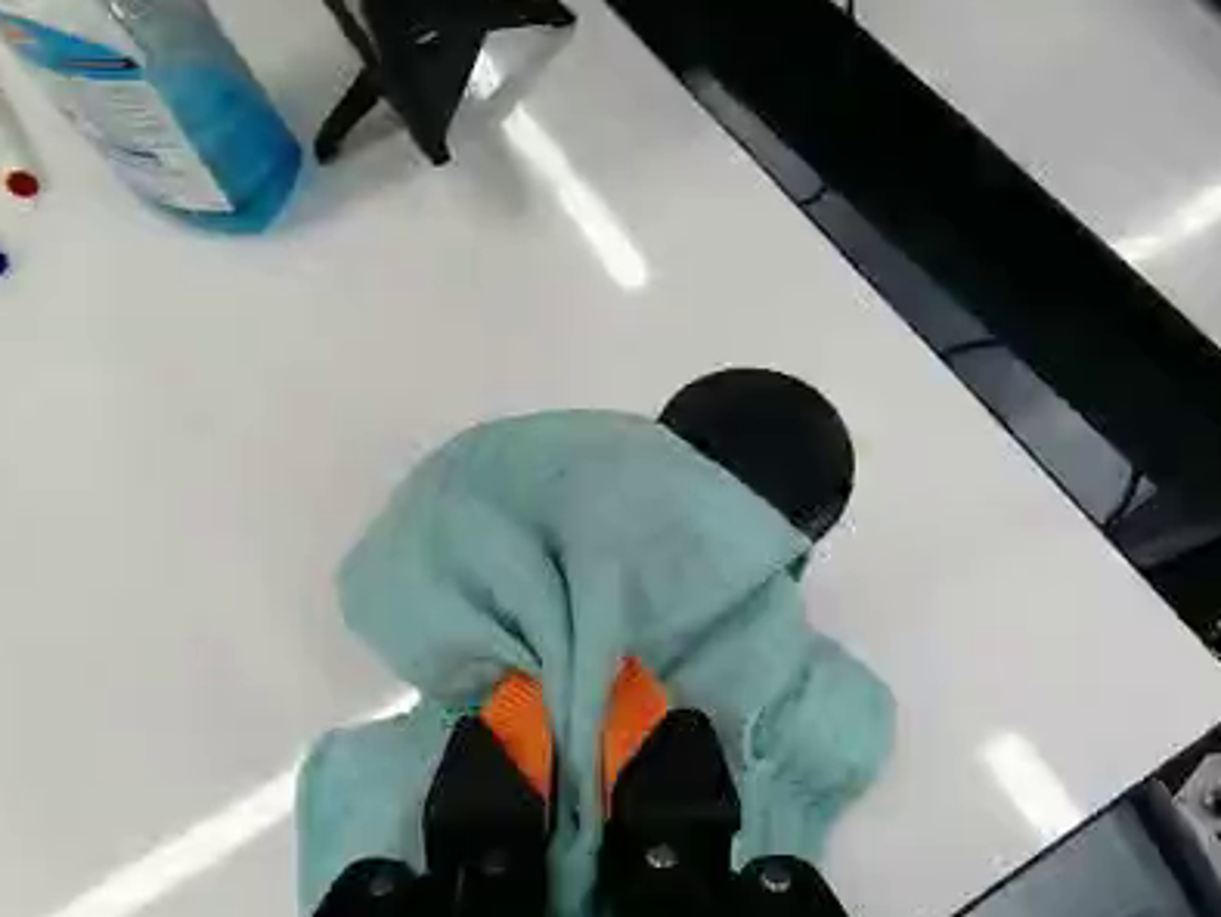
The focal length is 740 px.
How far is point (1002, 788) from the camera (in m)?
0.281
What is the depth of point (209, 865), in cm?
30.5
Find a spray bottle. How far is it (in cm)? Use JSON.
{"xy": [144, 54], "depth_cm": 28.7}
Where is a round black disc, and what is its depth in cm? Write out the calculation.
Location: (763, 447)
Edge pixels: (702, 378), (851, 494)
Span in pixels = √((851 - 702)² + (494 - 378)²) = 189 px
Actual span ≈ 8.3 cm
Depth = focal length × actual span / span in pixels = 740 × 8.3 / 189 = 32.5 cm
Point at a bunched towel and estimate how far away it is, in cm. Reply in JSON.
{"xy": [587, 534], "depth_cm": 19.5}
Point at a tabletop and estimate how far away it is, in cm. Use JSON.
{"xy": [168, 599], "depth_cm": 33.7}
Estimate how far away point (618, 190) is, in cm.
36.7
